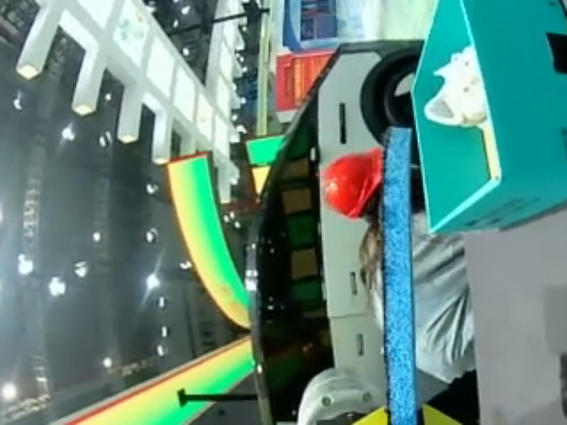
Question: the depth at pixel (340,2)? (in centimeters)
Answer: 663.0 centimeters

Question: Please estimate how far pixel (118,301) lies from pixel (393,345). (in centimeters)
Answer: 670.1 centimeters

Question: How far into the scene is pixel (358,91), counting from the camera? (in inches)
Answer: 111.8 inches

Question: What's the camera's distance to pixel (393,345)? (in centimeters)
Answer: 9.0 centimeters

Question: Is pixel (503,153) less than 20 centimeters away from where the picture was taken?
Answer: no

